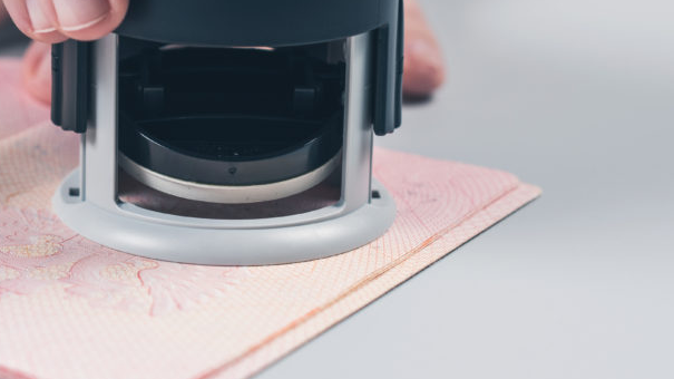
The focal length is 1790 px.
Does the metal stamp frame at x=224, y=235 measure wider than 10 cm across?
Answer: No
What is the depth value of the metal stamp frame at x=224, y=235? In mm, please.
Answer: 286 mm
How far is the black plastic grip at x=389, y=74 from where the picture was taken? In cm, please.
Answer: 29.0 cm
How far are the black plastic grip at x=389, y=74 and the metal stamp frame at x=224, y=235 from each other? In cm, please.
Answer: 3.7 cm
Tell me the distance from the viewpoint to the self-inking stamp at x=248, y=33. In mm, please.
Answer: 270 mm
